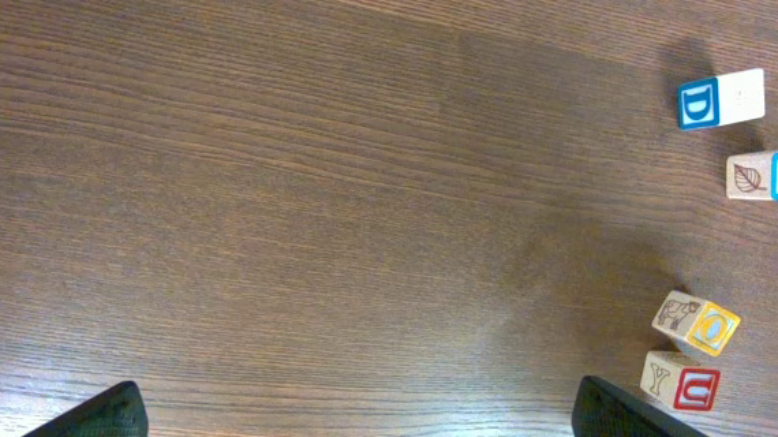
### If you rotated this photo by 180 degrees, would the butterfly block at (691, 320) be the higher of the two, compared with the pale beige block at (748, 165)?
Yes

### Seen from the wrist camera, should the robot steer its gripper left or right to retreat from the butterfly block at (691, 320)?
Left

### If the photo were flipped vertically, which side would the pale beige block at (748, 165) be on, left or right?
Right

